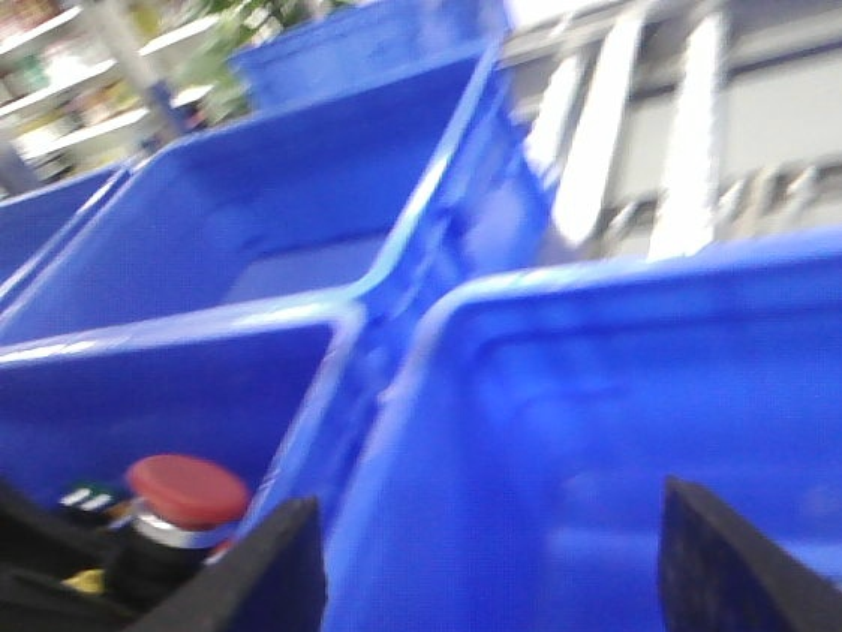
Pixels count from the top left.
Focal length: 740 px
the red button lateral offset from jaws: 9 centimetres left.
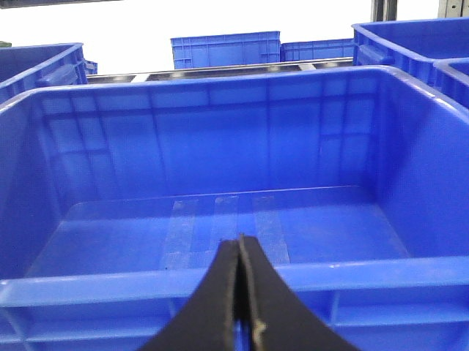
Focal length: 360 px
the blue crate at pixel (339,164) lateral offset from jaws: 13 centimetres right.
